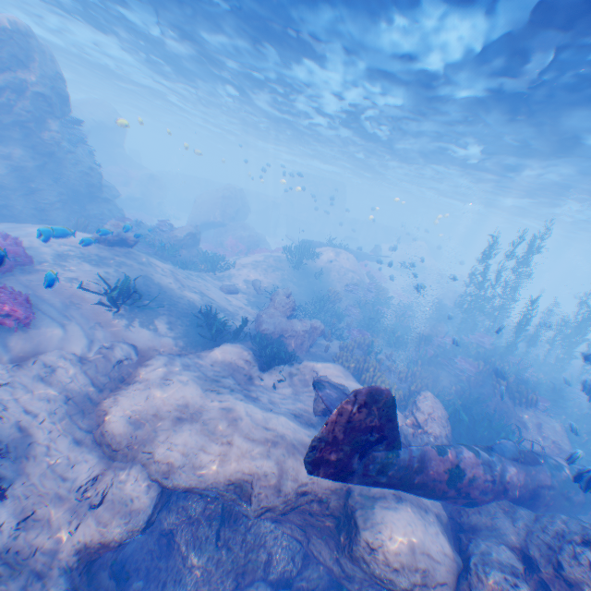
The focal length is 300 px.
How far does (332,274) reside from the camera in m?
21.5

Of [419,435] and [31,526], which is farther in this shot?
[419,435]

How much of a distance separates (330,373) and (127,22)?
21675mm

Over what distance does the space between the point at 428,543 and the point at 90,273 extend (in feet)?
39.2

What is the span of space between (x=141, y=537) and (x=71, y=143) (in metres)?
19.1

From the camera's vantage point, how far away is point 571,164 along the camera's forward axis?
17.7 m

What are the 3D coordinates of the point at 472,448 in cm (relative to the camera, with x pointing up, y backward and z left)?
(-356, -689, -412)

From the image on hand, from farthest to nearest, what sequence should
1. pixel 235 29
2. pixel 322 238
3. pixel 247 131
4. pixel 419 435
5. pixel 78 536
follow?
pixel 322 238 > pixel 247 131 > pixel 235 29 > pixel 419 435 > pixel 78 536

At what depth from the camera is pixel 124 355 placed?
8.42 m

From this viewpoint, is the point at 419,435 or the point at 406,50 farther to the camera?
the point at 406,50

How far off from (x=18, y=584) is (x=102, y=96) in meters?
57.7

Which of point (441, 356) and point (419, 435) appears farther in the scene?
point (441, 356)

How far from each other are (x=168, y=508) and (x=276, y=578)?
321cm

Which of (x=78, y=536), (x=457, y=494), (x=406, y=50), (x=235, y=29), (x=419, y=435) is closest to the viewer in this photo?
(x=78, y=536)

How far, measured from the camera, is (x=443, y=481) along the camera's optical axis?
6211 mm

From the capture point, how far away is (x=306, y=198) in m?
47.6

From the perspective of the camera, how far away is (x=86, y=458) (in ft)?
20.9

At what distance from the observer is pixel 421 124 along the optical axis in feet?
60.1

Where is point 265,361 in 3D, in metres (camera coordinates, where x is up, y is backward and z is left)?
(-2.38, -10.66, 1.08)

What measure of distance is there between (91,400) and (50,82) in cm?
1593

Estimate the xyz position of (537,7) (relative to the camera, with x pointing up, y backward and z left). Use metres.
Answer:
(7.76, -7.97, -6.54)

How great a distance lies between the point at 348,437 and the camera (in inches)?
199

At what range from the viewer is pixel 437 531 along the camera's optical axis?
20.2ft
